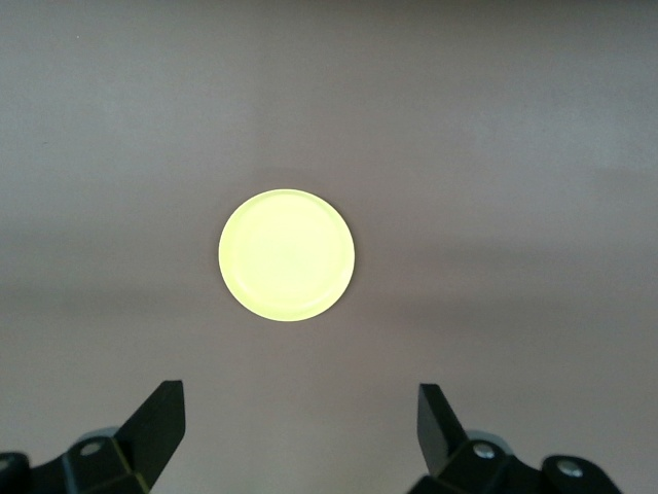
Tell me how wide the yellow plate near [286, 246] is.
18.6 cm
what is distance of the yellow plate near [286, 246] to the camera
55.4 cm
